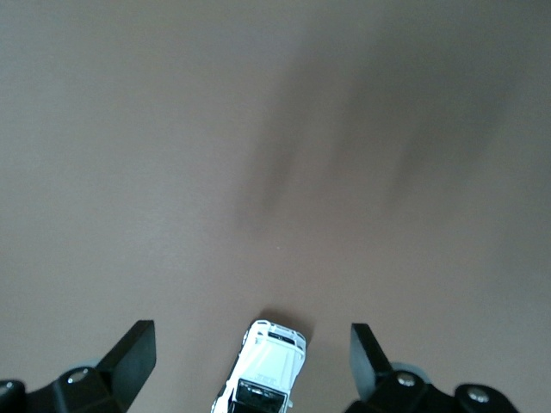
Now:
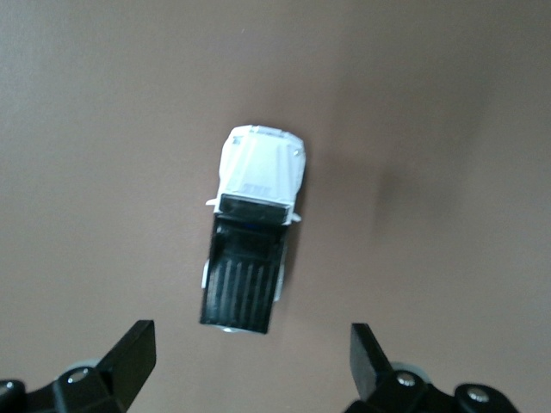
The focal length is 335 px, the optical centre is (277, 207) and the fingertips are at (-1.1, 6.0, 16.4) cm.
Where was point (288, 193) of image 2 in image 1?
[288, 384]
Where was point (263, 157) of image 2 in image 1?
[275, 358]
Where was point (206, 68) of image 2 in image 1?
[244, 269]
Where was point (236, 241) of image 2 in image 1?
out of view
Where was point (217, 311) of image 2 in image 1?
out of view
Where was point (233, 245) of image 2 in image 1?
out of view
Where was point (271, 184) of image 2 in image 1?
[277, 377]
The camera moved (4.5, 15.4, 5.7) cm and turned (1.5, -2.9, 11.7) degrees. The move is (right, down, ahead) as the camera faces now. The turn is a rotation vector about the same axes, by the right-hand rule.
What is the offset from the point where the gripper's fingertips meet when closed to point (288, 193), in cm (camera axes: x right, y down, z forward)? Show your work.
Same point in image 1: (288, 384)
Lens distortion: small
Without the rotation = (288, 384) rotated by (-1.5, 2.9, -11.7) degrees = (343, 389)
Parallax in y = 389 − 193 = 196 px
Pixels from centre = 389 − 207 = 182 px
Depth = (focal length × move down − pixels from centre × move ahead) / parallax = (335 × 15.4 − 182 × 5.7) / 196 = (5159 − 1037.4) / 196 = 4121.6 / 196 = 21.0 cm
Right of the camera = (x − centre x) × depth / focal length = (288 − 277) × 21.0 / 335 = 0.7 cm
Down from the camera = (y − centre y) × depth / focal length = (193 − 207) × 21.0 / 335 = -0.9 cm
Offset = (right, down, depth) − fingertips = (0.7, -0.9, 21.0) − (-1.1, 6.0, 16.4) = (1.8, -6.9, 4.6) cm
Between the fingers? no
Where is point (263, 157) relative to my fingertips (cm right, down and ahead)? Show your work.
Same point in image 1: (275, 358)
Lens distortion: small
Without the rotation = (275, 358) rotated by (-1.5, 2.9, -11.7) degrees = (324, 365)
Parallax in y = 365 − 157 = 208 px
Pixels from centre = 365 − 207 = 158 px
Depth = (focal length × move down − pixels from centre × move ahead) / parallax = (335 × 15.4 − 158 × 5.7) / 208 = (5159 − 900.6) / 208 = 4258.4 / 208 = 20.5 cm
Right of the camera = (x − centre x) × depth / focal length = (263 − 277) × 20.5 / 335 = -0.9 cm
Down from the camera = (y − centre y) × depth / focal length = (157 − 207) × 20.5 / 335 = -3.1 cm
Offset = (right, down, depth) − fingertips = (-0.9, -3.1, 20.5) − (-1.1, 6.0, 16.4) = (0.2, -9.1, 4.1) cm
Between the fingers? no
